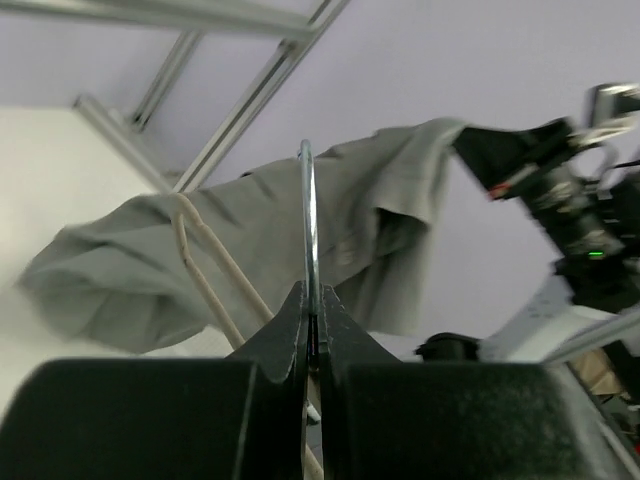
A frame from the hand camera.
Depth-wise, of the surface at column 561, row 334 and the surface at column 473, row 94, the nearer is the surface at column 561, row 334.
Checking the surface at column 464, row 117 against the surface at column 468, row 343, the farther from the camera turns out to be the surface at column 464, row 117.
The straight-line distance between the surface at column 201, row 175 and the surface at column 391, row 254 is 540 mm.
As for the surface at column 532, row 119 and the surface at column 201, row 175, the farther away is the surface at column 201, row 175.
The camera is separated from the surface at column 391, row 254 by 464 mm.
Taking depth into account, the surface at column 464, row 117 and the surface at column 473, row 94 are 40 mm apart.
